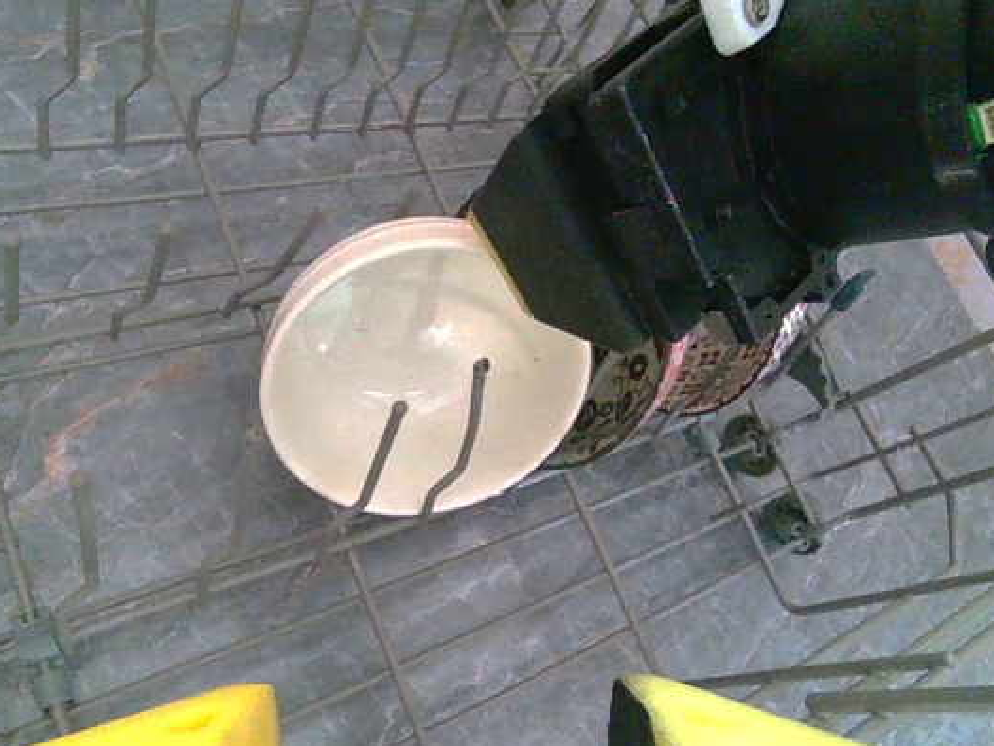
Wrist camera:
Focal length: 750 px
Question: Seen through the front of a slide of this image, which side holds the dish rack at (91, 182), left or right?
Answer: left

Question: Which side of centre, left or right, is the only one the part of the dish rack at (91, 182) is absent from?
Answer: right

